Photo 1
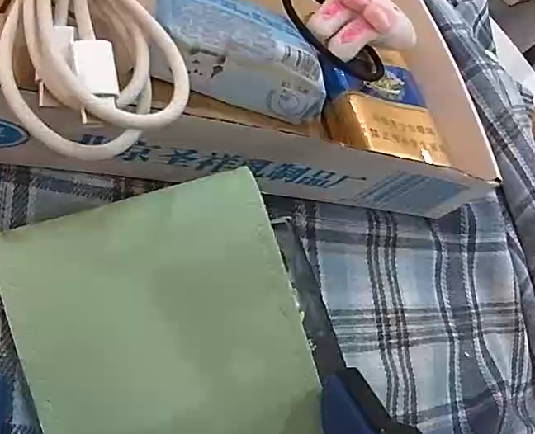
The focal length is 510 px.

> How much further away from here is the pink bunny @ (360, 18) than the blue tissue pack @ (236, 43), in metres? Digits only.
0.038
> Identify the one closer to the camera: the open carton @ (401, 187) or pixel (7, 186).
pixel (7, 186)
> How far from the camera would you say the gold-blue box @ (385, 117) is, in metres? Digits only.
0.209
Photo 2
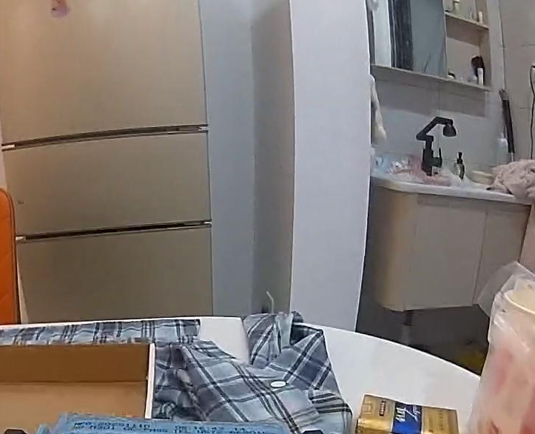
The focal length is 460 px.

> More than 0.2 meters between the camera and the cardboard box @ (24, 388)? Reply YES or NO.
YES
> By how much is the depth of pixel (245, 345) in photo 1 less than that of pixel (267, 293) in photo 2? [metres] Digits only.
1.474
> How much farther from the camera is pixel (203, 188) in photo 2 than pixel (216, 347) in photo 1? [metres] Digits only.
1.035
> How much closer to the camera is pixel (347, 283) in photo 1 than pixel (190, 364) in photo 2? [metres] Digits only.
0.188
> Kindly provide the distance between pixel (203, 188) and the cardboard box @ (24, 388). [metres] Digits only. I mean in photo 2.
0.824
